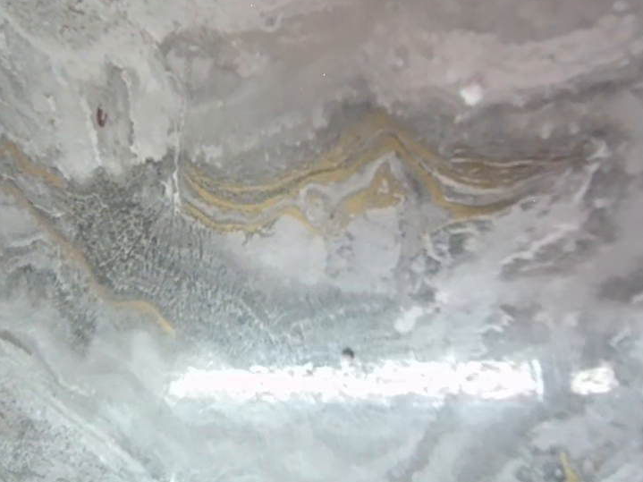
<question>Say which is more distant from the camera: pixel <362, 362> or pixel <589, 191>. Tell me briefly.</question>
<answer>Pixel <362, 362>, it's more distant.</answer>
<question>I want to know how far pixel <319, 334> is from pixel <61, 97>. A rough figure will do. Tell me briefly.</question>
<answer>Looks like 8 centimetres.</answer>
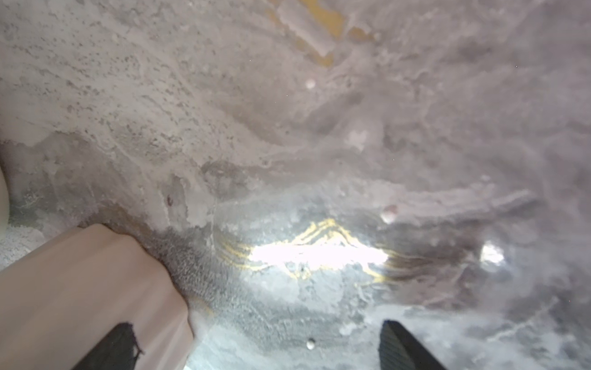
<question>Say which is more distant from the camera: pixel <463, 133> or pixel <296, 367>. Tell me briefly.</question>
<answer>Pixel <296, 367>, it's more distant.</answer>
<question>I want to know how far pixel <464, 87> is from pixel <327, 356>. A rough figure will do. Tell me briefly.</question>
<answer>Looks like 10 centimetres.</answer>
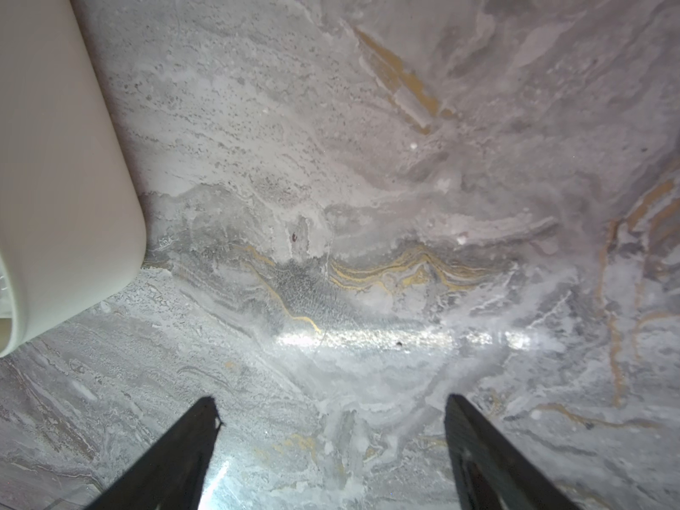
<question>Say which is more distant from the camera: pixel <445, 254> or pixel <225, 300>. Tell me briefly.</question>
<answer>Pixel <225, 300>, it's more distant.</answer>
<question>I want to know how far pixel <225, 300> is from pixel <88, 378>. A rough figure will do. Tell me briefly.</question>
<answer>Looks like 20 centimetres.</answer>
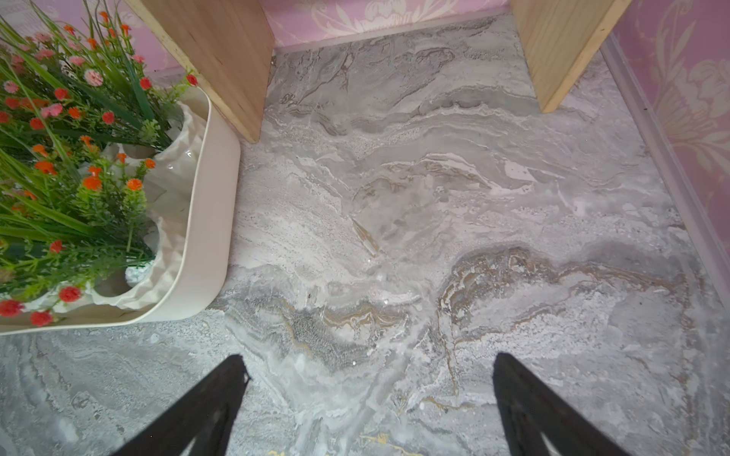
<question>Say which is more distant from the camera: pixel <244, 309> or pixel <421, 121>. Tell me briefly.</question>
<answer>Pixel <421, 121>, it's more distant.</answer>
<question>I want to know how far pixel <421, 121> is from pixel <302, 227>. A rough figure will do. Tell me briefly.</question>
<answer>Looks like 20 centimetres.</answer>
